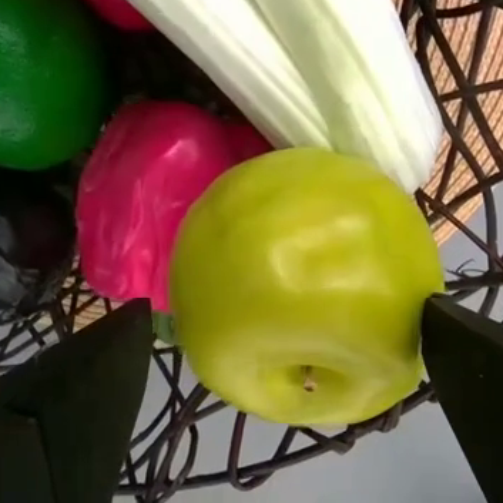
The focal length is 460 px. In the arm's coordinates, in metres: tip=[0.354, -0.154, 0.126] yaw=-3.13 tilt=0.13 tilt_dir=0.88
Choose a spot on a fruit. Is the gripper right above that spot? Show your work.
Fruit: at (307, 272)
Going straight down, the gripper lands at: (296, 320)
Gap right in the picture ~ 0.002 m
Gap up in the picture ~ 0.015 m
Picture right, in the arm's axes = (cos(yaw), sin(yaw)) = (cos(-3.13), sin(-3.13)) = (-1.000, -0.012)
Picture up, in the arm's axes = (-sin(yaw), cos(yaw)) = (0.012, -1.000)
Move = gap right * picture right + gap up * picture up = 0.002 * (-1.000, -0.012) + 0.015 * (0.012, -1.000) = (-0.002, -0.015) m
Goal = tip + move = (0.354, -0.154) + (-0.002, -0.015) = (0.352, -0.169) m
Distance to move = sqrt((-0.002)**2 + (-0.015)**2) = 0.015 m
Lined up (within 0.02 m)? 0.015 < 0.02, so yes
